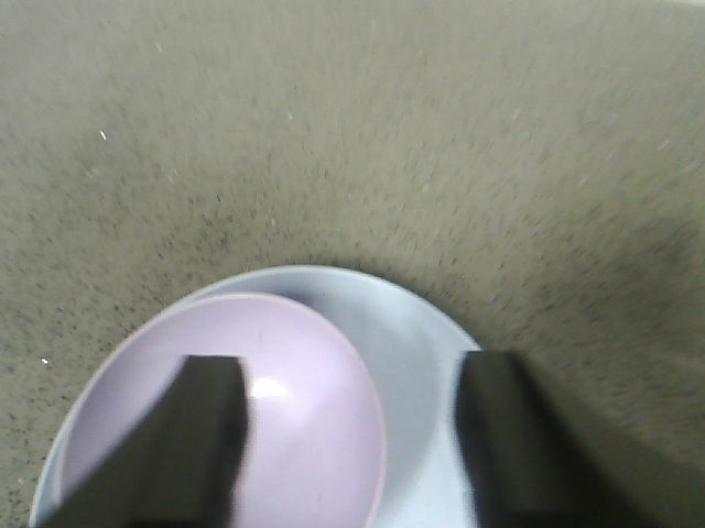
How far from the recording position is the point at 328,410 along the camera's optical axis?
0.268 meters

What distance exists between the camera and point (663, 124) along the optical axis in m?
0.354

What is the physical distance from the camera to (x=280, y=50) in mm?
418

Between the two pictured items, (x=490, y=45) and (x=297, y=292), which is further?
(x=490, y=45)

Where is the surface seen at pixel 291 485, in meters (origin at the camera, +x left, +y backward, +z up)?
(0.030, -0.258, -0.112)

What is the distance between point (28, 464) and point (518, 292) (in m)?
0.272

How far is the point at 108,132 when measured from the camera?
0.390 metres

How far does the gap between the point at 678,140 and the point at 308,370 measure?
0.880ft

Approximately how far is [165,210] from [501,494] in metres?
0.316

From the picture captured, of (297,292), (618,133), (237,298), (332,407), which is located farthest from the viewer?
(618,133)

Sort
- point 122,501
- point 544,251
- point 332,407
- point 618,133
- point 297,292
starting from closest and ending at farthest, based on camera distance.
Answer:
point 122,501
point 332,407
point 297,292
point 544,251
point 618,133

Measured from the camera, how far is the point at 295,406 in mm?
272

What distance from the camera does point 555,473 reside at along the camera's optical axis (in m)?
0.075

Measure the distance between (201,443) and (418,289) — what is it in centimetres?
23.6

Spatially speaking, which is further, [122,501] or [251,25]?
[251,25]

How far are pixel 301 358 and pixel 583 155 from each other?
0.710ft

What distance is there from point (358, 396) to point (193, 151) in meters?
0.219

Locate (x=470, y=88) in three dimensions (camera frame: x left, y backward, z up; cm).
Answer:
(-8.0, -38.3, 11.0)

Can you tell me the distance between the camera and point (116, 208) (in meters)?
0.356

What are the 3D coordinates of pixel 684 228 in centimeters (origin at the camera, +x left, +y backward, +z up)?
(-18.7, -31.6, 1.1)

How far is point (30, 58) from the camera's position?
0.436 meters

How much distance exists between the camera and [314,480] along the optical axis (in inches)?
10.16

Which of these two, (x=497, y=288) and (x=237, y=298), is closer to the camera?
(x=237, y=298)
